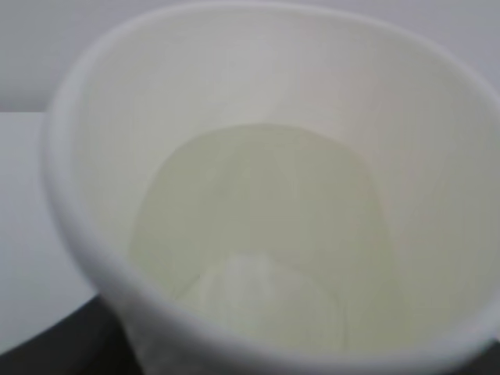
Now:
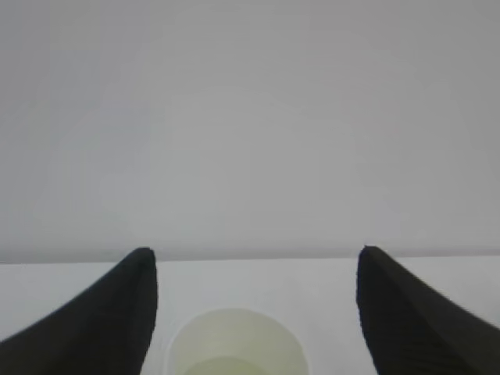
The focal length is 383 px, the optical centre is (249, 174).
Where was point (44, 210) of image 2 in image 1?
[56, 36]
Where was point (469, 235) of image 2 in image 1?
out of view
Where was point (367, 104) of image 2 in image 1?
out of view
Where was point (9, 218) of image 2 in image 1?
[13, 48]
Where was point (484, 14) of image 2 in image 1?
out of view
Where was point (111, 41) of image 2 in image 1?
out of view
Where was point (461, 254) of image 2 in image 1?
out of view
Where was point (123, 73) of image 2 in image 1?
out of view
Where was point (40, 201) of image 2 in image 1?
[47, 22]
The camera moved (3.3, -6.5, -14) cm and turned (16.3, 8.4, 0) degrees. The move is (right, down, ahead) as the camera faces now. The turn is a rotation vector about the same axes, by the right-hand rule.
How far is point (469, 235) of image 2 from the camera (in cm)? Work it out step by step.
Same point in image 1: out of view, so can't triangulate
Depth by eye ~ 60.8 cm
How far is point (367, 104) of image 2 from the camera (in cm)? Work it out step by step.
Same point in image 1: out of view, so can't triangulate
Depth by eye ~ 47.2 cm
